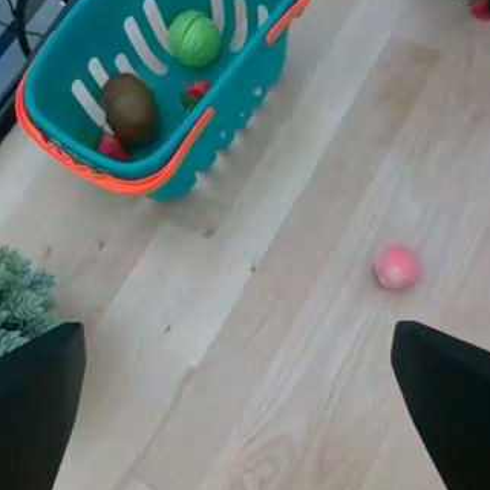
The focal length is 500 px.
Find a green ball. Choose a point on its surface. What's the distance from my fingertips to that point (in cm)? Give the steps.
Where the fingertips would meet: at (244, 348), depth ≈ 11.0 cm
Green ball: at (196, 35), depth ≈ 45.1 cm
Ahead = object depth − fingertip depth = 45.1 − 11.0 = 34.1 cm
Right of the fingertips ≈ -1.1 cm
Down from the fingertips ≈ -22.5 cm
Distance = √(ahead² + right² + down²) = √(34.1² + (-1.1)² + (-22.5)²) = 40.9 cm
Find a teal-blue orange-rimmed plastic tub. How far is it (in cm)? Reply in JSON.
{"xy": [107, 40], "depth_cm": 44.4}
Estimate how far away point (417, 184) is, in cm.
39.8
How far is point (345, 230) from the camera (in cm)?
39.8
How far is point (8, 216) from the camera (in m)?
0.47
